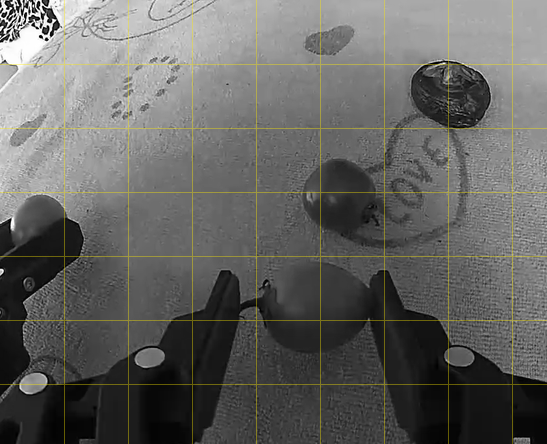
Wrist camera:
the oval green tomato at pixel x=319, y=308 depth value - 10.7 centimetres.
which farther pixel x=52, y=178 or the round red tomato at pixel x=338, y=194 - Pixel x=52, y=178.
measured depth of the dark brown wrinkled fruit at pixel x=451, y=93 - 17.0 centimetres.
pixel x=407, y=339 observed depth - 8.4 centimetres.
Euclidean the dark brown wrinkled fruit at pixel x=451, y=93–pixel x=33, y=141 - 27.5 centimetres.
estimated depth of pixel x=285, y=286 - 11.1 centimetres.
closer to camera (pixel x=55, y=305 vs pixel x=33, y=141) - Pixel x=55, y=305.
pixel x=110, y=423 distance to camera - 6.1 centimetres.
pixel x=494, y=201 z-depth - 15.5 centimetres.
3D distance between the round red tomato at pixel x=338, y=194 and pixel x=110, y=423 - 11.6 centimetres.
